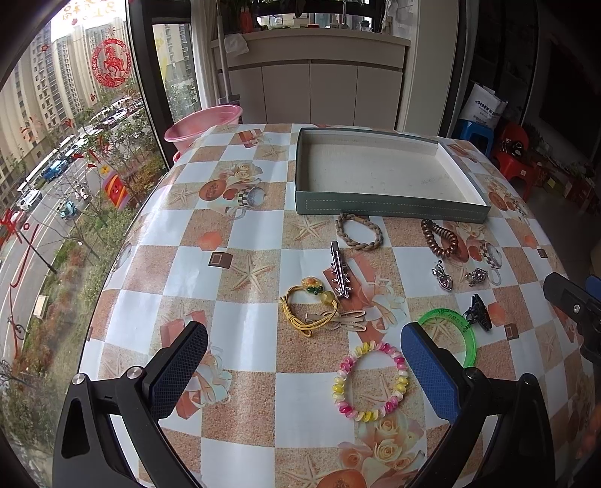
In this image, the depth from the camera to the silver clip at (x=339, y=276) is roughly 23 cm.
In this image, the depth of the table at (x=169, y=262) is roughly 24 cm.
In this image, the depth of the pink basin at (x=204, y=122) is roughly 101 cm.
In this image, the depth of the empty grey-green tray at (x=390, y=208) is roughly 28 cm.
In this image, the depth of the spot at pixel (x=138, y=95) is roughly 73 cm.
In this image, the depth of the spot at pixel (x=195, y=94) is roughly 116 cm.
